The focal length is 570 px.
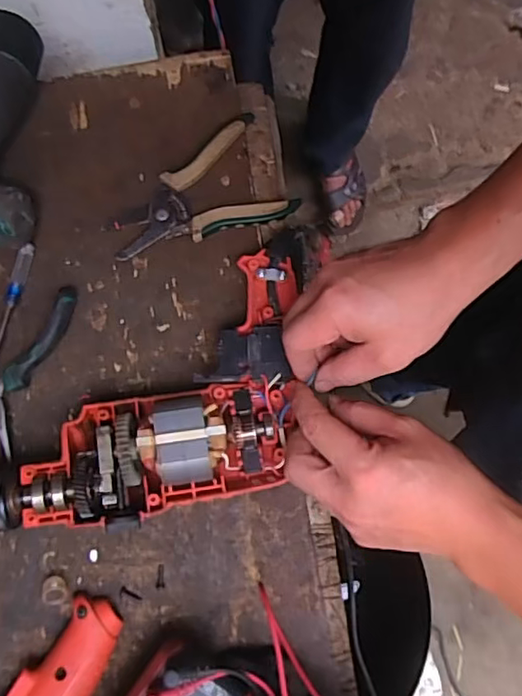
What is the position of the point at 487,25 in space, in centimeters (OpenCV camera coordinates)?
(57.1, -81.0, 147.0)

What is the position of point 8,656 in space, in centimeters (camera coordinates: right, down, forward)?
(-18.5, 22.7, 41.3)

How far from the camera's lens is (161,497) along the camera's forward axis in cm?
40.2

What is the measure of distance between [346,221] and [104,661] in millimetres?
1108

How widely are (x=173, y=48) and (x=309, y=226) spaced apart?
514 millimetres

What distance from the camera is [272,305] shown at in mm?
450

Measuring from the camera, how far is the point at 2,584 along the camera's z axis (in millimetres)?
423

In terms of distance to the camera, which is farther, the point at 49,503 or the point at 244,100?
the point at 244,100

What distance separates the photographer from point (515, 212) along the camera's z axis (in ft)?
1.080

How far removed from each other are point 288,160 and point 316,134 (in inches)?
12.79

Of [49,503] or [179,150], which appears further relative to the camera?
[179,150]

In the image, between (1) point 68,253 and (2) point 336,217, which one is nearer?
(1) point 68,253

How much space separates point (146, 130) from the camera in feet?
1.627

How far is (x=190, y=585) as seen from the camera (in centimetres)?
42.7

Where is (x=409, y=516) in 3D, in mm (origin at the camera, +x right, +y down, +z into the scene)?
(89, 101, 343)

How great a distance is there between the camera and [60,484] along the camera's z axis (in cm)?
39.6

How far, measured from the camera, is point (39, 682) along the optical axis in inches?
15.44

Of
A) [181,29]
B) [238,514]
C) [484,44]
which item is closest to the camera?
[238,514]

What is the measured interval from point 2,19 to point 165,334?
0.293 meters

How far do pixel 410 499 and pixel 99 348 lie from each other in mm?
269

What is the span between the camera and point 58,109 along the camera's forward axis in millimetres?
506

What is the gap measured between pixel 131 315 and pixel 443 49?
1.355 m

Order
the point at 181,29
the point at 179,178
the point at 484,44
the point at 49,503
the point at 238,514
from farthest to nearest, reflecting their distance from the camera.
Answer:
1. the point at 484,44
2. the point at 181,29
3. the point at 179,178
4. the point at 238,514
5. the point at 49,503
